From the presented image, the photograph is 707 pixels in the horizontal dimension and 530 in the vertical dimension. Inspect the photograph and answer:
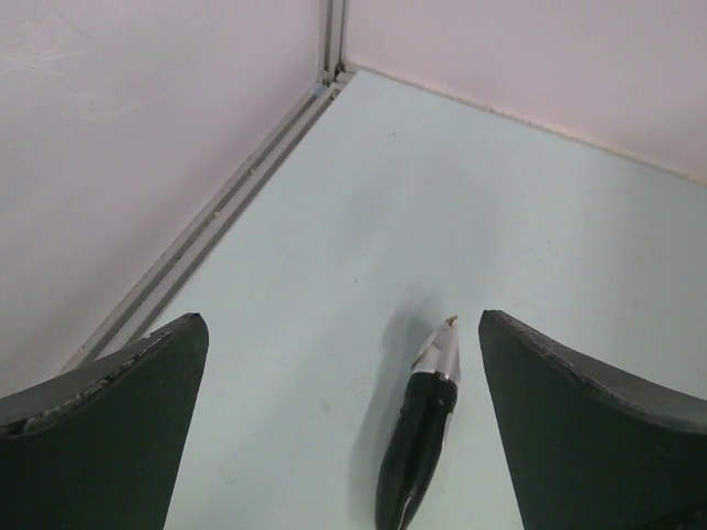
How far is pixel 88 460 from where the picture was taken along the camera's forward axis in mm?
81

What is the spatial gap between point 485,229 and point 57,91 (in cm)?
41.1

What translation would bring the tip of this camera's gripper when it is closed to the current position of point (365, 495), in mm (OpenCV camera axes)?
(12, 153, 205)

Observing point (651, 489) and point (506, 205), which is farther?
point (506, 205)

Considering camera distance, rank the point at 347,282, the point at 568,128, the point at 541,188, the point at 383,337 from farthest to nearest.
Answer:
the point at 568,128 > the point at 541,188 > the point at 347,282 > the point at 383,337

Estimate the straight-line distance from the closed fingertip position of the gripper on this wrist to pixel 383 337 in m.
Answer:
0.289

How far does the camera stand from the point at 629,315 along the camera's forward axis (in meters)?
0.474

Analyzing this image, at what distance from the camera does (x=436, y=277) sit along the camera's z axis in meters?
0.478

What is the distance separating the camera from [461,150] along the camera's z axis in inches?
23.44

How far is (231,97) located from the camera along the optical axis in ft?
1.741

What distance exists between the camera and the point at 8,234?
335mm

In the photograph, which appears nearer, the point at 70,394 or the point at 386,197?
the point at 70,394

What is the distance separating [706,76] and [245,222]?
54.1 cm

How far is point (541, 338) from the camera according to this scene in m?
0.115

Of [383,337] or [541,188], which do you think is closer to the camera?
[383,337]

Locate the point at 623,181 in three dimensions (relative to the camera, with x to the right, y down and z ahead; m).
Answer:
(0.335, -0.104, 0.592)

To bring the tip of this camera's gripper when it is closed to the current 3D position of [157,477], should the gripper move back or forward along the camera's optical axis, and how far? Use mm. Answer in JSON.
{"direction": "back", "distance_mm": 39}

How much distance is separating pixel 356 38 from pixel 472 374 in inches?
19.89

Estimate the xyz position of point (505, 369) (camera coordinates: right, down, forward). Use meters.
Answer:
(0.040, 0.028, 0.127)

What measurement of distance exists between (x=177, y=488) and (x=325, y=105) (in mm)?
484

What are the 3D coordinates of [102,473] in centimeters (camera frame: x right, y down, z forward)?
(-4.6, 3.8, 8.5)

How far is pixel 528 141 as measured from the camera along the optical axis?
0.620m

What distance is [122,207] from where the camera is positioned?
0.434 metres

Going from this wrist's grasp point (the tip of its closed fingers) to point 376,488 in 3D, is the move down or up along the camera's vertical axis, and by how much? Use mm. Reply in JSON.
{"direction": "down", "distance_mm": 150}

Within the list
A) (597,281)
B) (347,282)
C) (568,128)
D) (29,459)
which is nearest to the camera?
(29,459)

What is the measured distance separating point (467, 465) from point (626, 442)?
332 mm

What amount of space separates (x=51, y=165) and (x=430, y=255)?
13.50 inches
